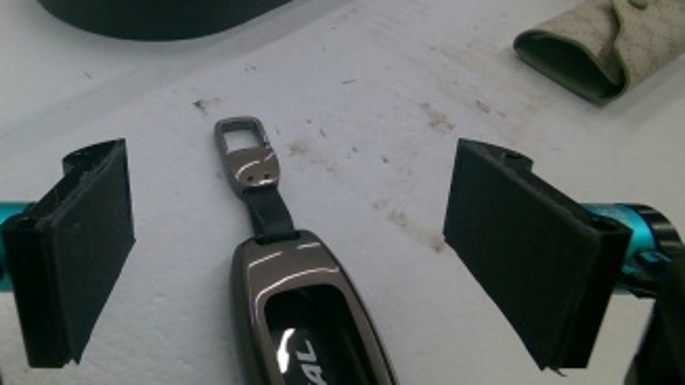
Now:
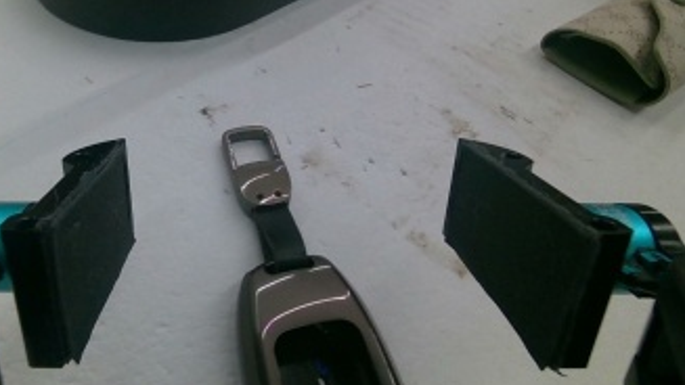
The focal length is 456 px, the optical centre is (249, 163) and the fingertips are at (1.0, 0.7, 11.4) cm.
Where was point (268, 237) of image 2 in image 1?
[258, 214]
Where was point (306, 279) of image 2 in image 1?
[296, 255]
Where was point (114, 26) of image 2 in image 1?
[111, 26]
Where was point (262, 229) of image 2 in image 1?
[253, 208]
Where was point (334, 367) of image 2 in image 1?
[321, 333]
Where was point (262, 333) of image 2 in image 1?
[254, 303]
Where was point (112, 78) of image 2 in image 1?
[109, 74]
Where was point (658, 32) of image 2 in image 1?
[619, 33]
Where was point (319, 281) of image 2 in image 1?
[308, 256]
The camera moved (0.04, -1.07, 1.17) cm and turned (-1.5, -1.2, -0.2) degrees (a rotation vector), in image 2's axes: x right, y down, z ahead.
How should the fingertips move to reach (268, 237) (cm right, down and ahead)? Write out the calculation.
In image 1: (258, 214)
Lens distortion: small
Corrected for the turn = (258, 214) rotated by (1.5, 1.2, 0.2) degrees = (267, 202)
Shift in y = 202 − 237 = -35 px
Pixels from centre = 202 − 163 = 39 px
Depth = (focal length × move down − pixels from centre × move ahead) / shift = (456 × (-1.07) − 39 × 1.17) / (-35) = (-487.92 − 45.63) / (-35) = -533.55 / (-35) = 15.2 cm
Right of the camera = (x − centre x) × depth / focal length = (268 − 249) × 15.2 / 456 = 0.6 cm
Down from the camera = (y − centre y) × depth / focal length = (237 − 163) × 15.2 / 456 = 2.5 cm
Offset = (right, down, depth) − fingertips = (0.6, 2.5, 15.2) − (1.0, 0.7, 11.4) = (-0.4, 1.8, 3.8) cm
Between the fingers? no
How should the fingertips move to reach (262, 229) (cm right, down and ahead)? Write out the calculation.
In image 1: (253, 208)
Lens distortion: small
Corrected for the turn = (253, 208) rotated by (1.5, 1.2, 0.2) degrees = (262, 196)
Shift in y = 196 − 229 = -33 px
Pixels from centre = 196 − 163 = 33 px
Depth = (focal length × move down − pixels from centre × move ahead) / shift = (456 × (-1.07) − 33 × 1.17) / (-33) = (-487.92 − 38.61) / (-33) = -526.53 / (-33) = 16.0 cm
Right of the camera = (x − centre x) × depth / focal length = (262 − 249) × 16.0 / 456 = 0.5 cm
Down from the camera = (y − centre y) × depth / focal length = (229 − 163) × 16.0 / 456 = 2.3 cm
Offset = (right, down, depth) − fingertips = (0.5, 2.3, 16.0) − (1.0, 0.7, 11.4) = (-0.5, 1.6, 4.6) cm
Between the fingers? no
